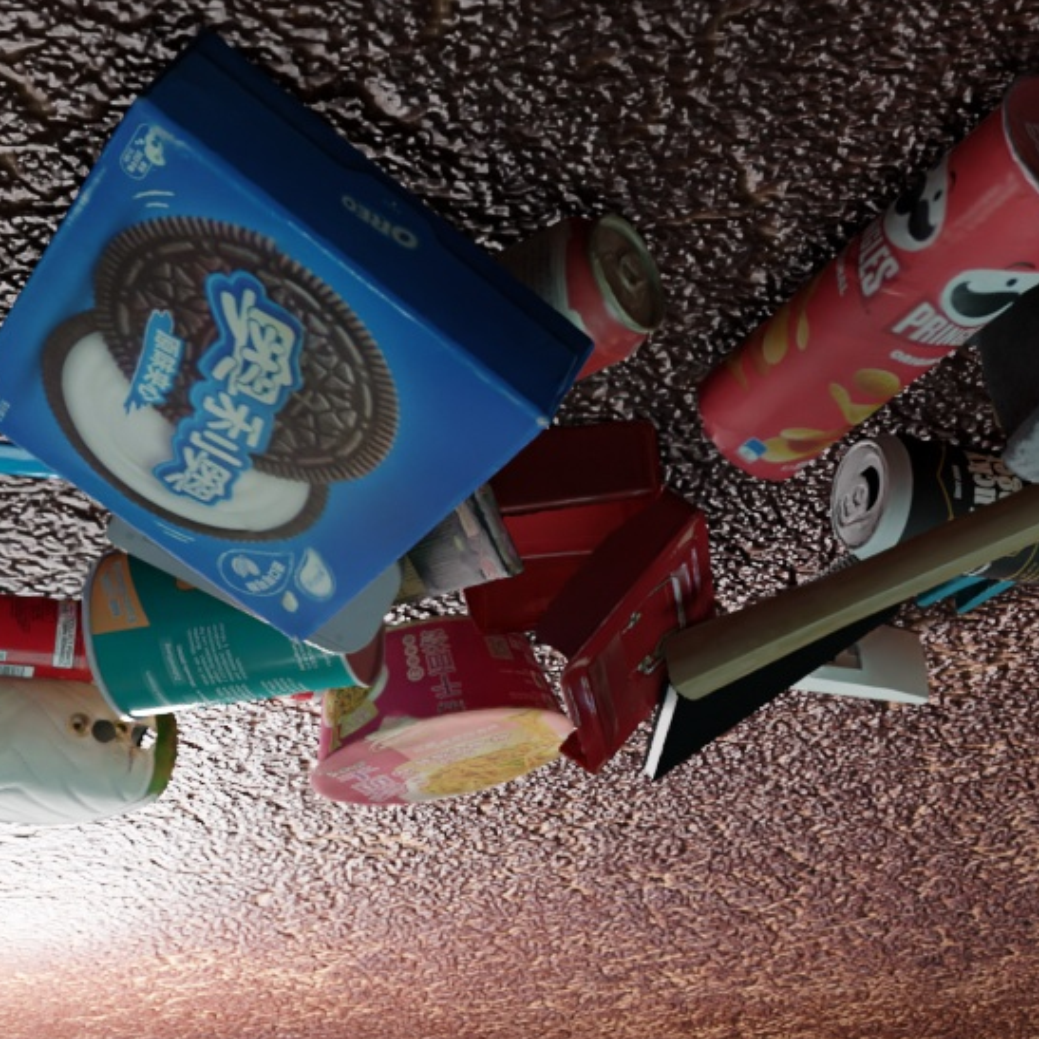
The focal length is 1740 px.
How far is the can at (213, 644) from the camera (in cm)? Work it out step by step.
Edges: (85, 585), (366, 682)
True size ≈ 17.1 cm
Apparent size = √((366 − 85)² + (682 − 585)²) = 297 px
Depth = focal length × true size / apparent size = 1740 × 17.1 / 297 = 100.2 cm
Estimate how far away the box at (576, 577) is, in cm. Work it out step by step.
Edges: (493, 477), (652, 714)
True size ≈ 16.0 cm
Apparent size = √((652 − 493)² + (714 − 477)²) = 285 px
Depth = focal length × true size / apparent size = 1740 × 16.0 / 285 = 97.7 cm
